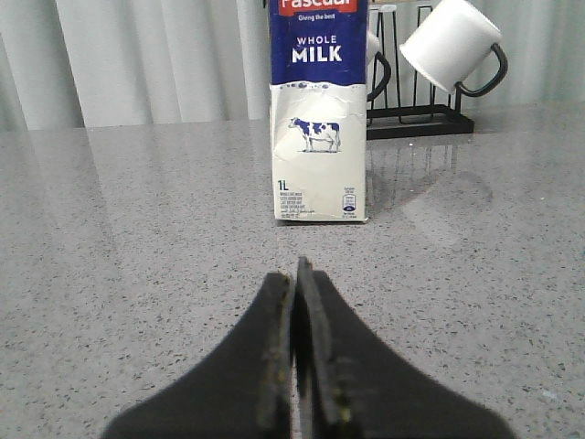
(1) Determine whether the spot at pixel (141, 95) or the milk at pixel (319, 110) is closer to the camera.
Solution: The milk at pixel (319, 110)
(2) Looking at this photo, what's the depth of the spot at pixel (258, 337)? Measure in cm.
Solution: 8.3 cm
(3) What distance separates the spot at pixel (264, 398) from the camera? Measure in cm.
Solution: 6.3 cm
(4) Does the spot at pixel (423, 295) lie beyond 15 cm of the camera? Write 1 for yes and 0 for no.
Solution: 1
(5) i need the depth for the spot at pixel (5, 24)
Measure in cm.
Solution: 75.2 cm
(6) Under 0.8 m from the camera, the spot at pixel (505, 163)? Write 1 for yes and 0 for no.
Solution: 1
